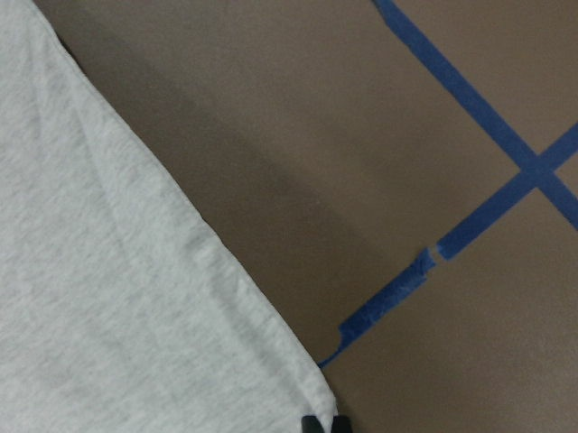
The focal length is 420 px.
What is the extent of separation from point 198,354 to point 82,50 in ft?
0.549

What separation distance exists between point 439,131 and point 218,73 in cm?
11.4

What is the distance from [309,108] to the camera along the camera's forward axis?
0.208m

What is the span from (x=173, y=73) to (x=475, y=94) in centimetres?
15.0

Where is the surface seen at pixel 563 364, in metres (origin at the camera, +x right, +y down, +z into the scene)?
(0.126, 0.069, 0.191)

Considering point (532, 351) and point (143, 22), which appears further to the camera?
point (143, 22)

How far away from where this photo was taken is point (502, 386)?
7.60 inches

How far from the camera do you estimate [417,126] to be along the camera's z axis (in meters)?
0.203

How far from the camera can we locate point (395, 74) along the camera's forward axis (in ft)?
0.672

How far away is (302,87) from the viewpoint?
0.209 metres

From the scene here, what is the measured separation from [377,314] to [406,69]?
120 millimetres

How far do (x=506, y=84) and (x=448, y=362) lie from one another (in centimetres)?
13.5

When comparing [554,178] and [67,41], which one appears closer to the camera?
[554,178]

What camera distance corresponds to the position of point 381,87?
0.673 feet

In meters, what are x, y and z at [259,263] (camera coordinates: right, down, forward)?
(-0.015, 0.024, 0.205)

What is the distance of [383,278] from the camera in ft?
0.656

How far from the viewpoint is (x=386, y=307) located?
199 mm

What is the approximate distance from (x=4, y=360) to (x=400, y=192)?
0.214 m

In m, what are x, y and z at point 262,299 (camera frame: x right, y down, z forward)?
(-0.013, 0.039, 0.189)

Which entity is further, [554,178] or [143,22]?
[143,22]

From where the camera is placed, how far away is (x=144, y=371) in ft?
0.658
